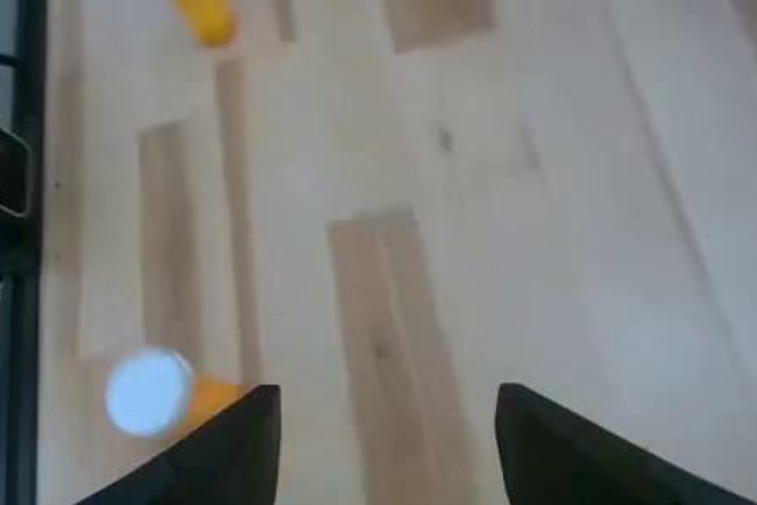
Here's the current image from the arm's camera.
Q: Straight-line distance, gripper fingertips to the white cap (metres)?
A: About 0.087 metres straight-line.
